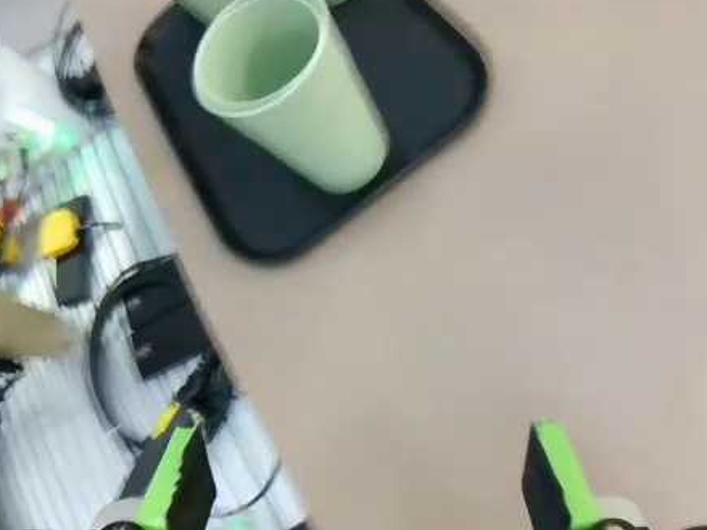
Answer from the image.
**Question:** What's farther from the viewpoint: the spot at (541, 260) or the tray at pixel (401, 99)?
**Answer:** The tray at pixel (401, 99) is the more distant one.

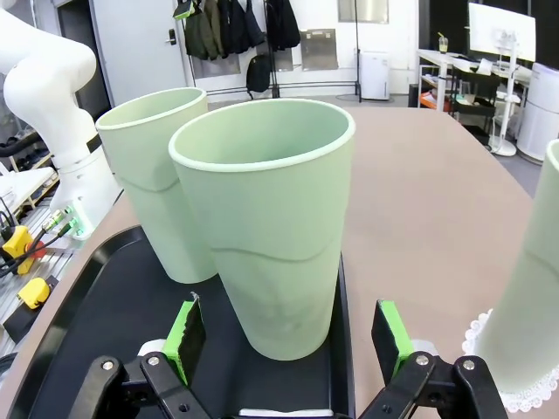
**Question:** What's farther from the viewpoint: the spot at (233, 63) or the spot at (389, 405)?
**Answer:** The spot at (233, 63) is the more distant one.

